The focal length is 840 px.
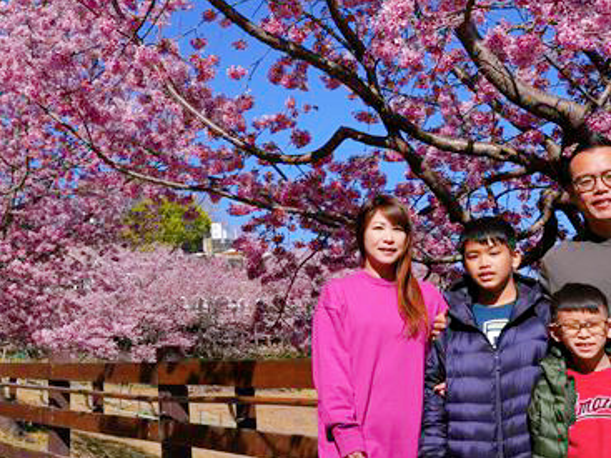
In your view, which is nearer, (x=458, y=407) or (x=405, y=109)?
(x=458, y=407)

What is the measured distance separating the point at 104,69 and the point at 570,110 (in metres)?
5.07

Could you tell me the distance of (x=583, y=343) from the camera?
3.03 metres

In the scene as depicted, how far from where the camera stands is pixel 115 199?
1630 cm

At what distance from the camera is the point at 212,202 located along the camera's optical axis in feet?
22.8

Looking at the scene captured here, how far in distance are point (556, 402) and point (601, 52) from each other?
4317mm

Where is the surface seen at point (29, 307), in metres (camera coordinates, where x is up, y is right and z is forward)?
(-1.47, -5.18, 15.17)

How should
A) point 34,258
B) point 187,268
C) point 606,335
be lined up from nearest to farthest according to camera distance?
point 606,335, point 34,258, point 187,268

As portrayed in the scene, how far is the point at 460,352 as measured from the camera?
329cm

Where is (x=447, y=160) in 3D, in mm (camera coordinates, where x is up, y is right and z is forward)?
(703, 1387, 8747)

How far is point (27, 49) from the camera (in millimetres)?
12252

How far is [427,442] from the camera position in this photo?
3336mm

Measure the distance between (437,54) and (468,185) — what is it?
1163 millimetres

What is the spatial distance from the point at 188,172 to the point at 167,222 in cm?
4691

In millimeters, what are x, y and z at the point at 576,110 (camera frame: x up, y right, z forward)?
(771, 1709, 5662)

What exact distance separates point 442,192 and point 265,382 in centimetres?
205

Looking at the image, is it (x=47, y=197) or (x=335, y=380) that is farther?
(x=47, y=197)

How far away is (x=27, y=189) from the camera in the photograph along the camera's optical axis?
49.0 feet

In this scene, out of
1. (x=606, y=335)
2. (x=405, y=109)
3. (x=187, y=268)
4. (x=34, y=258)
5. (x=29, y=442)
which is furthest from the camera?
(x=187, y=268)

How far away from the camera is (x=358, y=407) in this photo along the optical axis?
331 cm

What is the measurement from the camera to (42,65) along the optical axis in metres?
8.94

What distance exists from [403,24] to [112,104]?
5071 millimetres

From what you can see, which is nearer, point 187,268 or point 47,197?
point 47,197
